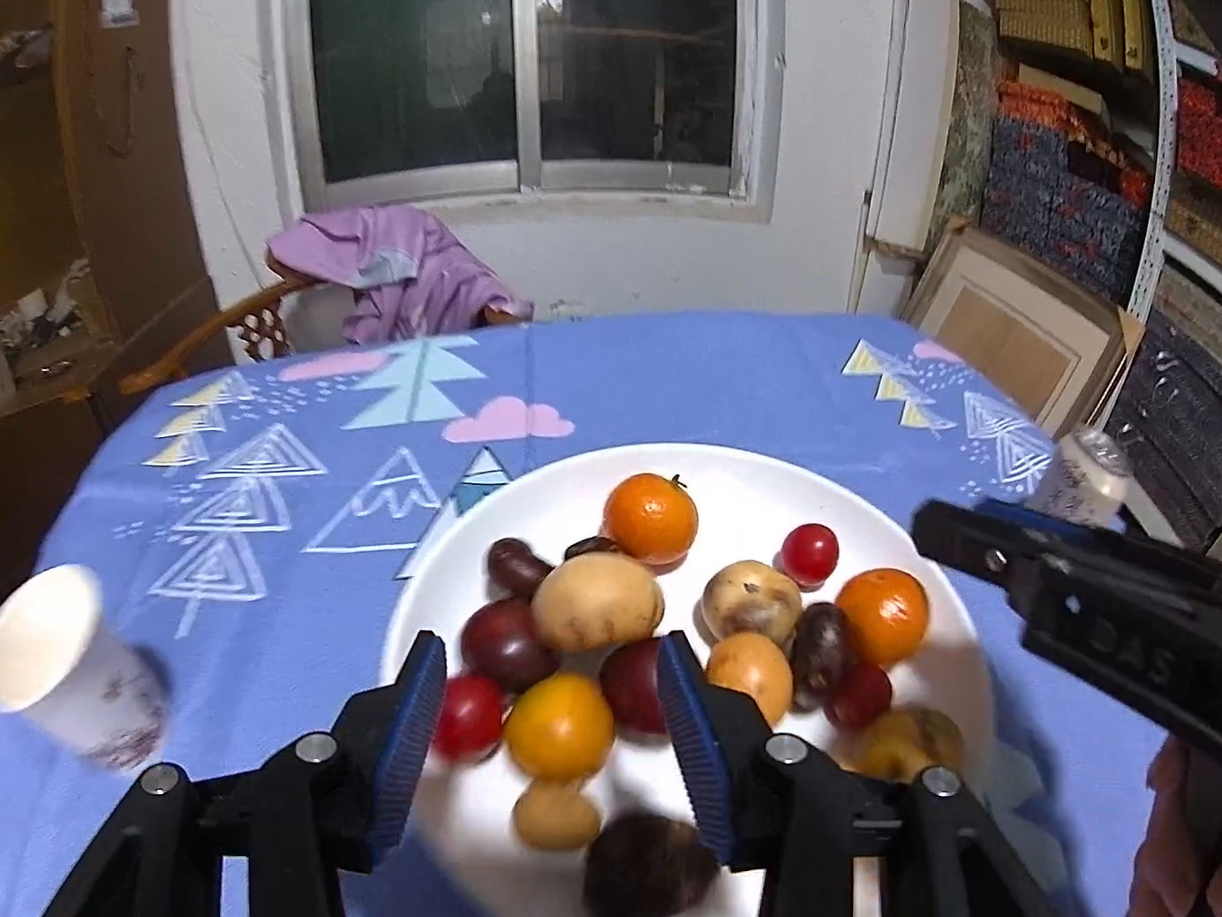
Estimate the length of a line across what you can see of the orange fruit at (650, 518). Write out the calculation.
Real size ≈ 4.4 cm
Endpoints: (604, 512), (697, 526)
Size in pixels = √((697 − 604)² + (526 − 512)²) = 94 px
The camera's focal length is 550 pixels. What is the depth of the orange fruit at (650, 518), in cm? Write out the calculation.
Distance = focal length × real size ÷ size in pixels = 550 × 4.4 ÷ 94 = 25.7 cm
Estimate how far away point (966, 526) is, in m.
0.119
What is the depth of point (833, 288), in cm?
124.9
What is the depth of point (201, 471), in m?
0.342
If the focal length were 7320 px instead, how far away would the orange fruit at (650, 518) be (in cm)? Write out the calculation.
Distance = focal length × real size ÷ size in pixels = 7320 × 4.4 ÷ 94 = 342.6 cm
